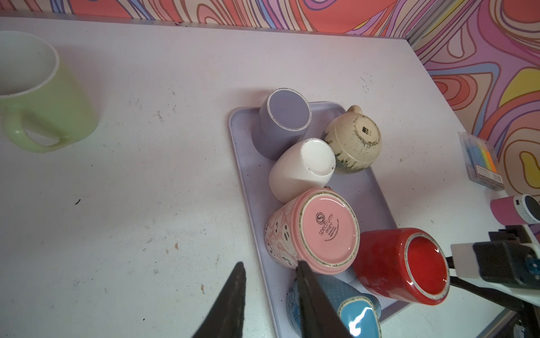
the point at column 72, row 236 distance from viewpoint	23.5 cm
spatial distance the point at column 72, row 236 to the point at column 340, row 182	41.1 cm
the point at column 285, row 122 z distance from camera	27.7 cm
the point at column 340, row 182 vs the point at column 73, row 107 closest	the point at column 73, row 107
greater camera distance (the point at column 237, row 24, the point at column 52, row 158)	the point at column 237, row 24
sensor-to-point at column 305, row 157 distance	24.5 cm
distance between the point at column 305, row 157 and the point at column 52, row 158	34.4 cm
